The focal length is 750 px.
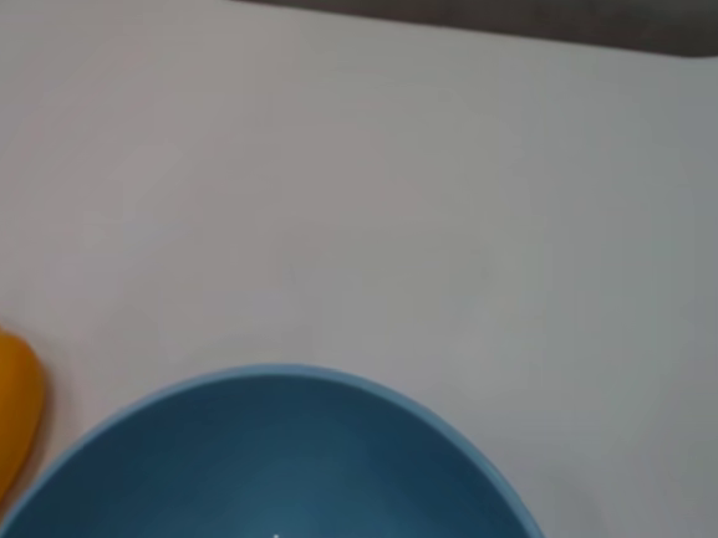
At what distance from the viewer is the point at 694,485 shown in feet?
0.90

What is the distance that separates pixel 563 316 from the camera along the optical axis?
329 millimetres

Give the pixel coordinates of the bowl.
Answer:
(276, 469)

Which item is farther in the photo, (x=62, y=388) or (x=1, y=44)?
(x=1, y=44)

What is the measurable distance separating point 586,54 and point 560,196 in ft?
0.38

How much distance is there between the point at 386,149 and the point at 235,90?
0.12 metres

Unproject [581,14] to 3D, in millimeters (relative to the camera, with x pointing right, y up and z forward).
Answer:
(139, 160, 474)

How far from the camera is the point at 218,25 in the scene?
518 millimetres

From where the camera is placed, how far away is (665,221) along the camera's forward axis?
35.4cm

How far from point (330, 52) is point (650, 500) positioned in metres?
0.33

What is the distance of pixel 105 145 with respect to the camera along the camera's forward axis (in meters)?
0.45

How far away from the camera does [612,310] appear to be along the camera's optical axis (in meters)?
0.33

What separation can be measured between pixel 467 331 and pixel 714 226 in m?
0.13

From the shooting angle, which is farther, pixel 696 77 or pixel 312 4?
pixel 312 4

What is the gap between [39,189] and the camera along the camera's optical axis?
0.43 metres

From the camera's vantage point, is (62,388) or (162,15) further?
(162,15)

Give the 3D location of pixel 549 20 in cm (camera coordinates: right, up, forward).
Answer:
(12.2, 16.0, 48.6)

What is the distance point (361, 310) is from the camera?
34.7 cm
